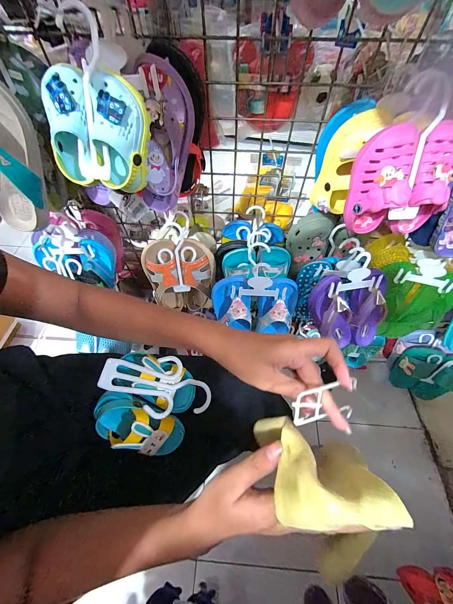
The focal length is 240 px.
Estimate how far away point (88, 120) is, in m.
0.28
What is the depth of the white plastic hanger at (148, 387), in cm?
35.2
